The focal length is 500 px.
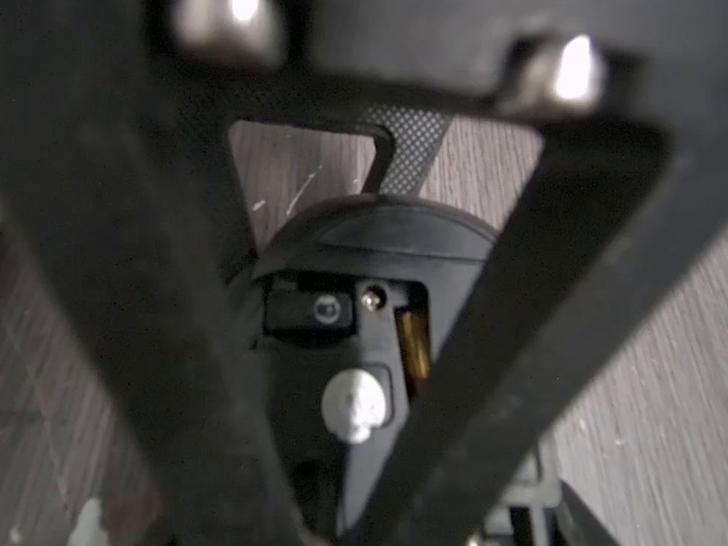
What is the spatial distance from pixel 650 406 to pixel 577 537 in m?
0.073

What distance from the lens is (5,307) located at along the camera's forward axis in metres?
0.110

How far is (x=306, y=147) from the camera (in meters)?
0.150

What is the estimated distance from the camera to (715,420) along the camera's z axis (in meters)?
0.142

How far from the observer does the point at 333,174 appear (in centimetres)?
14.8

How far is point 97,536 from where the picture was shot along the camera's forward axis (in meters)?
0.096

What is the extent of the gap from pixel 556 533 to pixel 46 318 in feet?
0.357

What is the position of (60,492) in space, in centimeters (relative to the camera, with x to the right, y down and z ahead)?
(-5.8, 3.9, 9.8)

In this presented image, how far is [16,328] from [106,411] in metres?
0.027

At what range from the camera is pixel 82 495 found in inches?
3.87

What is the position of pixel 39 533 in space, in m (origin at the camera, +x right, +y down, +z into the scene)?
(-0.059, 0.044, 0.094)

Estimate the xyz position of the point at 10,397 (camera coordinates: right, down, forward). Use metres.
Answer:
(-0.071, 0.023, 0.102)

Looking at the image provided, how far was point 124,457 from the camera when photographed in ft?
0.337

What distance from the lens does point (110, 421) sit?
0.344 ft

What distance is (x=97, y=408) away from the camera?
0.105m
